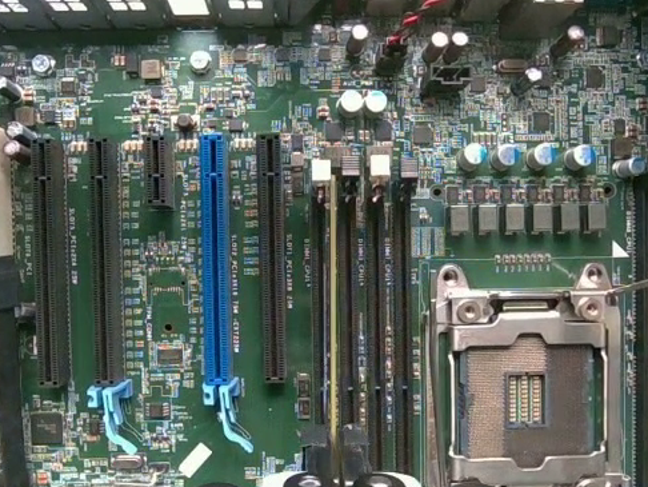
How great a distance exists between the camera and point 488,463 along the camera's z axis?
196 mm

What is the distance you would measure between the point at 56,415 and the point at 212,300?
0.075m

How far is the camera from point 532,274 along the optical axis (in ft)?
0.669

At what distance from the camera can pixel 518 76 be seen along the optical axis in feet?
0.681

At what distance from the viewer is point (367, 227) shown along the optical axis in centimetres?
20.0

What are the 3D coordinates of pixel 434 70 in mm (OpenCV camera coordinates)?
(40, -63, 195)

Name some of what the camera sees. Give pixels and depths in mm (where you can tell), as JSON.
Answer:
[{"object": "ram", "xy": [332, 311]}, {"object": "empty processor socket", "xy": [530, 398], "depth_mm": 199}]

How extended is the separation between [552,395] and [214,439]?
131mm

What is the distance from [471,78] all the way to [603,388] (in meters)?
0.130

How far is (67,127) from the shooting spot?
0.197 meters

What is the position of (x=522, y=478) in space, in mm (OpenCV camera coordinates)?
(75, 89, 196)

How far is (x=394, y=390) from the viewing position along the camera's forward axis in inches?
7.77

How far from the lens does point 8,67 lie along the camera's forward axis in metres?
0.196

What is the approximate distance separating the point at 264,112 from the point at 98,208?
71 mm

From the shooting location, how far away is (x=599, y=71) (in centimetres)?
20.9
